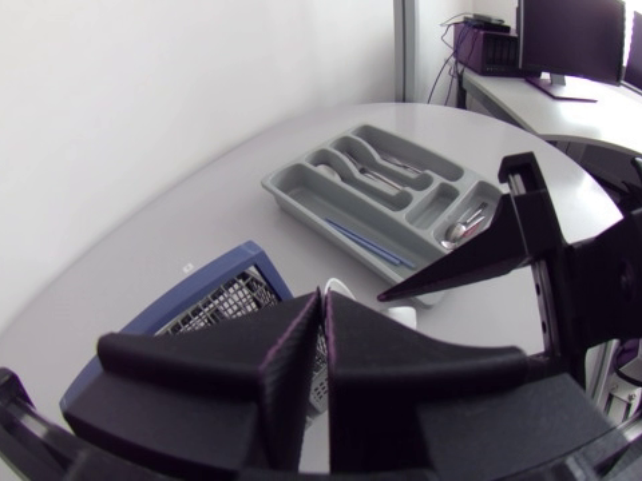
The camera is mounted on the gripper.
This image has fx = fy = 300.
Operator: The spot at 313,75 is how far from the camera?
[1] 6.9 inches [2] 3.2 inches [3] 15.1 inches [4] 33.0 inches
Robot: 4
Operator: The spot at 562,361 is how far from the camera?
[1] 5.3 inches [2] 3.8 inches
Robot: 2
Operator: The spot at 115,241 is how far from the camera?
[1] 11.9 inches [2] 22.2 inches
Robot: 2
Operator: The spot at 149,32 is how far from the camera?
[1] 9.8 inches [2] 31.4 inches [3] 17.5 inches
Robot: 3
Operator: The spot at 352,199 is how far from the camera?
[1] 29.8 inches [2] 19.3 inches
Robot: 2
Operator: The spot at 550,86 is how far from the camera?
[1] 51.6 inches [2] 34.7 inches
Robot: 2
